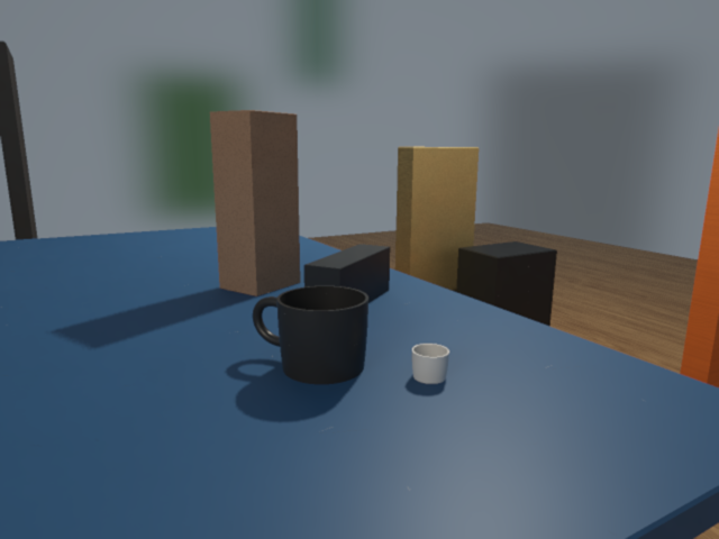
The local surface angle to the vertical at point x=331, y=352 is 3°.
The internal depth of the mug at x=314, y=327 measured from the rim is 6.6 centimeters.
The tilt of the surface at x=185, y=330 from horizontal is 0°.
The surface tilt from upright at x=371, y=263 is 1°.
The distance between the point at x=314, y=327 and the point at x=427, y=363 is 10.6 centimeters.
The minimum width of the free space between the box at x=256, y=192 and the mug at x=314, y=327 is 20.8 centimeters.
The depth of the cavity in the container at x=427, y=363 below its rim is 2.4 centimeters.
